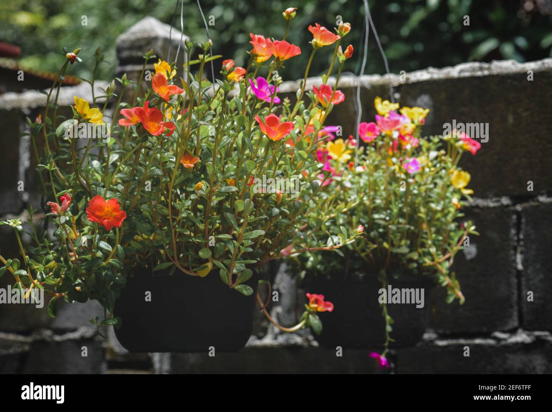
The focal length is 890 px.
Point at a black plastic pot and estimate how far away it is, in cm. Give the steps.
Location: (184, 314)
Opposite edges: (114, 312), (252, 316)
Apparent size = sqrt((252 - 114)**2 + (316 - 312)**2) = 138 px
Physical size ~ 14.8 cm
Distance from the camera = focal length * physical size / apparent size = 890 * 14.8 / 138 = 95.4 cm
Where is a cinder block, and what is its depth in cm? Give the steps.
Location: (482, 278)
Opposite edges: (468, 332), (502, 208)
Apparent size = sqrt((502 - 468)**2 + (332 - 208)**2) = 129 px
Physical size ~ 19.7 cm
Distance from the camera = focal length * physical size / apparent size = 890 * 19.7 / 129 = 135.9 cm
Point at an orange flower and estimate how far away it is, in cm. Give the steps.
Location: (105, 212)
Opposite edges: (88, 204), (122, 220)
Apparent size = sqrt((122 - 88)**2 + (220 - 204)**2) = 38 px
Physical size ~ 3.7 cm
Distance from the camera = focal length * physical size / apparent size = 890 * 3.7 / 38 = 86.7 cm
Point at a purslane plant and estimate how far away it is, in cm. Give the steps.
Location: (399, 200)
Opposite edges: (384, 362), (404, 108)
Apparent size = sqrt((404 - 384)**2 + (362 - 108)**2) = 255 px
Physical size ~ 32.6 cm
Distance from the camera = focal length * physical size / apparent size = 890 * 32.6 / 255 = 113.8 cm
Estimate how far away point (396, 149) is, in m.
1.16
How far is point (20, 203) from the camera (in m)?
1.58
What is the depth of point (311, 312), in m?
1.04
